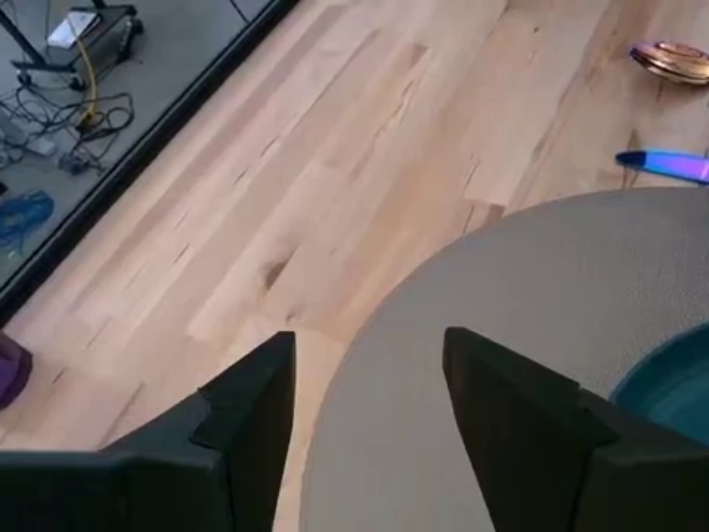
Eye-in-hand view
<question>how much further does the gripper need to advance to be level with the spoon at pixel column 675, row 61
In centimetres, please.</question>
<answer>28.5 centimetres.</answer>
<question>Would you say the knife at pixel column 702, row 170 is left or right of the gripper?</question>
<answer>Right.</answer>
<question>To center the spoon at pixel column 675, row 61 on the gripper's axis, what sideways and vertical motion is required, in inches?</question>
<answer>Right 9.6 inches, up 3.2 inches.</answer>
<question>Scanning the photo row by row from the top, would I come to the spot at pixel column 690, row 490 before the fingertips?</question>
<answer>No.</answer>
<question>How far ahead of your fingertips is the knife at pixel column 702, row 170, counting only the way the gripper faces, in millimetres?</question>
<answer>212 millimetres.</answer>
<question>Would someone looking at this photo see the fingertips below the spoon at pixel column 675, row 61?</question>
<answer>Yes.</answer>
